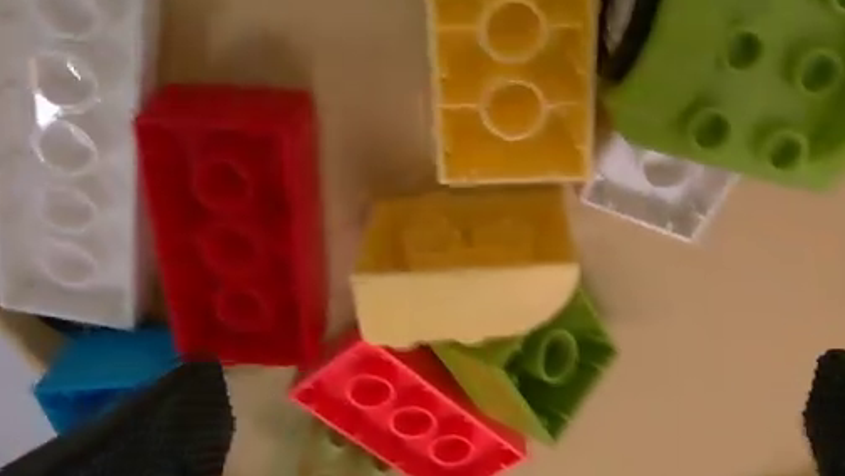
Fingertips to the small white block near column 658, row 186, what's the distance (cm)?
7.5 centimeters
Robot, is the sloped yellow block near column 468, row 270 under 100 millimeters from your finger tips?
Yep
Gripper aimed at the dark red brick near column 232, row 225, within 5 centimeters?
Nope
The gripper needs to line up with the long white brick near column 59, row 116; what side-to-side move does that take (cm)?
Left by 10.0 centimeters
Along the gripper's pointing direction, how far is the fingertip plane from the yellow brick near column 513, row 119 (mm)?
56 millimeters
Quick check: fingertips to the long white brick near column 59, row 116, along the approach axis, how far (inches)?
2.4 inches
